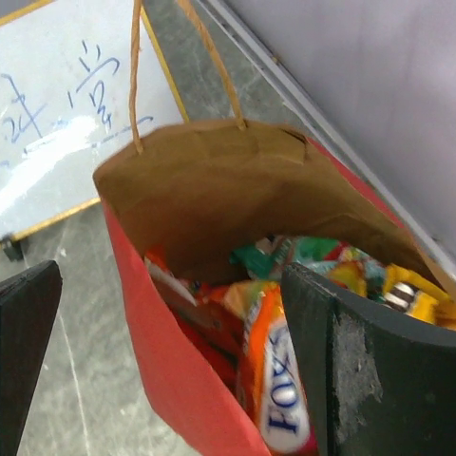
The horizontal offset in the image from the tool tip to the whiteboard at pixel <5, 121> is 7.6 in to the left.
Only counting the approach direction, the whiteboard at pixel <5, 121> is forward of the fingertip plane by 10.3 in.
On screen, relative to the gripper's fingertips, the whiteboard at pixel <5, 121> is higher.
